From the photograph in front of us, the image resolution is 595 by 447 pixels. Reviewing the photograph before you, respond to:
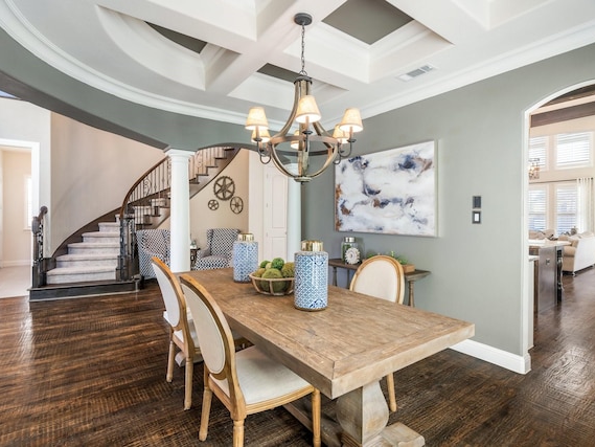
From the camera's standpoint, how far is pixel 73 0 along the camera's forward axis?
6.46 ft

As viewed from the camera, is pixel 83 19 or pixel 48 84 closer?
pixel 83 19

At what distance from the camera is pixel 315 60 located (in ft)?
8.89

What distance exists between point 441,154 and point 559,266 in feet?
11.2

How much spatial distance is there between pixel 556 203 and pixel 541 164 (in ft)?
4.17

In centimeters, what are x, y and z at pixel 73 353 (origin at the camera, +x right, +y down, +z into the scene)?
(-205, 119, 299)

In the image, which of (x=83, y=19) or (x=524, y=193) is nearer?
(x=83, y=19)

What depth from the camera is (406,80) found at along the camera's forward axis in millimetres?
3061

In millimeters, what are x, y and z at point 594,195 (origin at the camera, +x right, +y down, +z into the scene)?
(7979, -760, 8705)

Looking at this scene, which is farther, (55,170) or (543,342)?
(55,170)

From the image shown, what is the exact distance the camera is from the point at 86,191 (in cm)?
682

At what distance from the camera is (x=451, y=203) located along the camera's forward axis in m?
3.06

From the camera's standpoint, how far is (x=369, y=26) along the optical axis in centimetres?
259

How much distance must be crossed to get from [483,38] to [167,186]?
694 centimetres

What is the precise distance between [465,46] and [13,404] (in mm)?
4086

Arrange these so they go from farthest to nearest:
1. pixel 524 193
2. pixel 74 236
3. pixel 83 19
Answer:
pixel 74 236 > pixel 524 193 > pixel 83 19

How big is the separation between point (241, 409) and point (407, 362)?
756 mm

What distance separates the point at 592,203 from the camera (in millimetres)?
8744

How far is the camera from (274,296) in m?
1.95

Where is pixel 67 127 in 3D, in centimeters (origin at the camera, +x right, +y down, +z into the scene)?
(-442, -185, 627)

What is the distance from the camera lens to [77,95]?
290 centimetres

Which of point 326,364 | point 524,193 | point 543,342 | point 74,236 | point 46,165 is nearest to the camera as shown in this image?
point 326,364

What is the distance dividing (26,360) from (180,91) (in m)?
2.81
